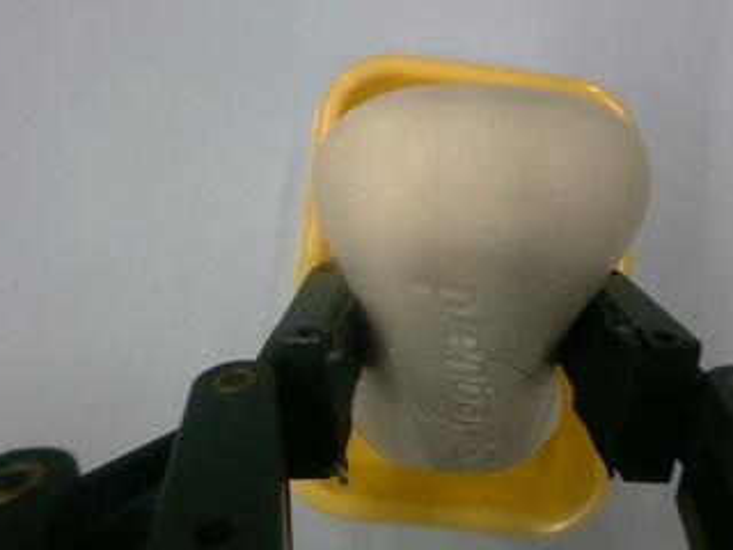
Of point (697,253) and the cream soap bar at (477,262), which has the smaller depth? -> cream soap bar at (477,262)
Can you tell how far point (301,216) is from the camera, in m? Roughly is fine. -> 0.17
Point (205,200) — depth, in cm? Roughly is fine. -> 17
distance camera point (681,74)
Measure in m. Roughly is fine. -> 0.17
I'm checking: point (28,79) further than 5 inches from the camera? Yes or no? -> Yes.
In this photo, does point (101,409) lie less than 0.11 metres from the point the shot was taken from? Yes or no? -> No.
